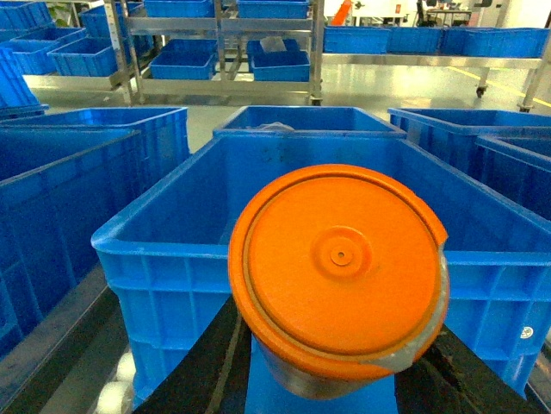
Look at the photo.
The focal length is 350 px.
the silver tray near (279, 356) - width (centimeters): No silver tray in view
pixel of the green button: Not found
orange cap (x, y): (339, 263)
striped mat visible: False
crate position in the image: (301, 152)
